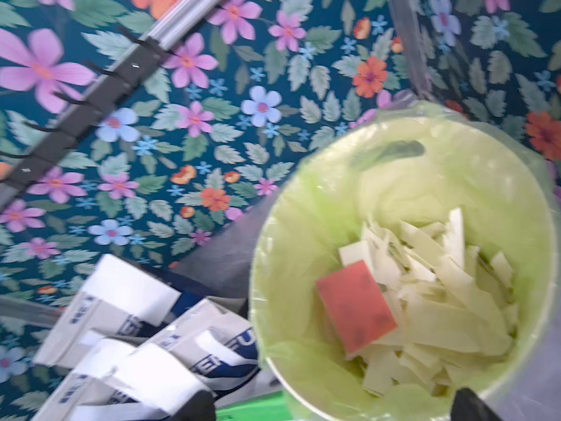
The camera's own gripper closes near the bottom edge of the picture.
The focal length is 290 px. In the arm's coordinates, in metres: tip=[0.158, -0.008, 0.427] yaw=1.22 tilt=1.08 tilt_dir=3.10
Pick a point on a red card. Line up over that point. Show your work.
Red card: at (359, 311)
Where the gripper would land: (418, 416)
Error right in the image ~ -0.081 m
Error up in the image ~ 0.106 m
Image right, in the arm's axes = (cos(yaw), sin(yaw)) = (cos(1.22), sin(1.22)) = (0.344, 0.939)
Image up, in the arm's axes = (-sin(yaw), cos(yaw)) = (-0.939, 0.344)
Move = error right * image right + error up * image up = -0.081 * (0.344, 0.939) + 0.106 * (-0.939, 0.344) = (-0.127, -0.040) m
Target = tip + move = (0.158, -0.008) + (-0.127, -0.040) = (0.031, -0.048) m
Length of the move = sqrt((-0.127)**2 + (-0.040)**2) = 0.133 m
Lined up before the move (within 0.02 m)? 0.133 >= 0.02, so no
